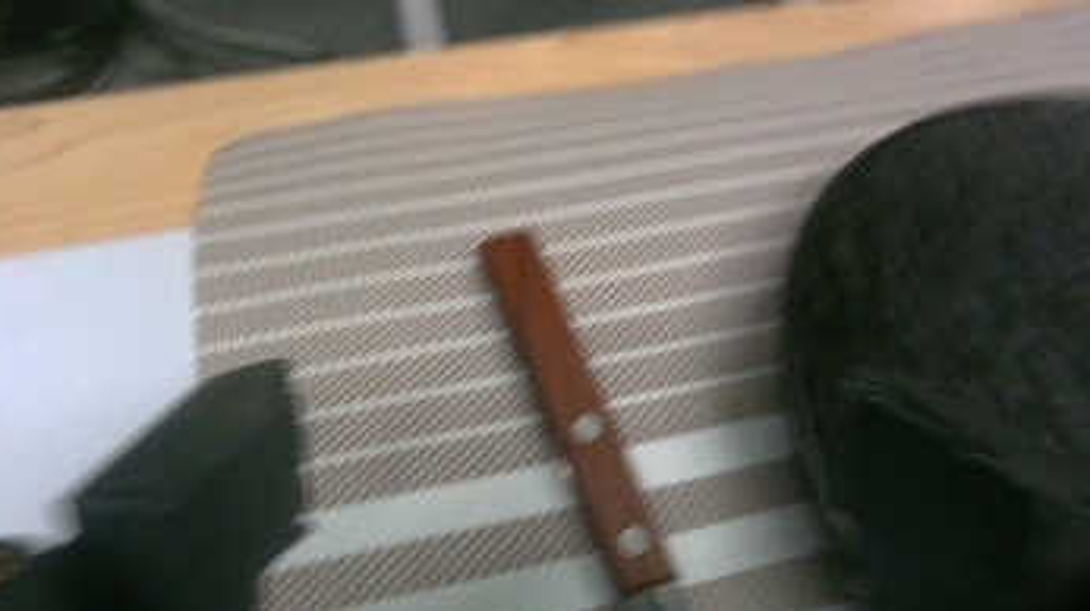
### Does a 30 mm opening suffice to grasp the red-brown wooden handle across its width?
yes

